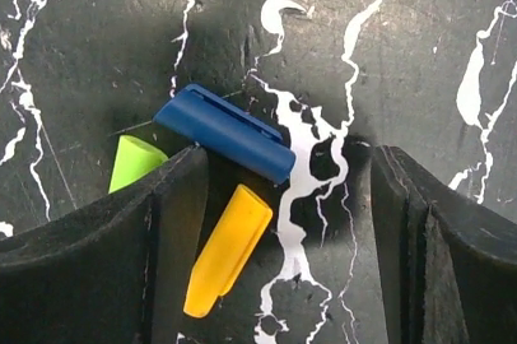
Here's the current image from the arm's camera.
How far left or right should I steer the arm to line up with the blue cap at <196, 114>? It's 2.6cm to the left.
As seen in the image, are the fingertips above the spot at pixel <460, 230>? Yes.
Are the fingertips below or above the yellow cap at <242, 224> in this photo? The fingertips appear above the yellow cap at <242, 224> in the photo.
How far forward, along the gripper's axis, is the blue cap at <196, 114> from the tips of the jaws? 0.7cm forward.
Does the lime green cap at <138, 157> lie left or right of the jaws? Should be left.
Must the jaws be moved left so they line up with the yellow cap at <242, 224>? Yes.
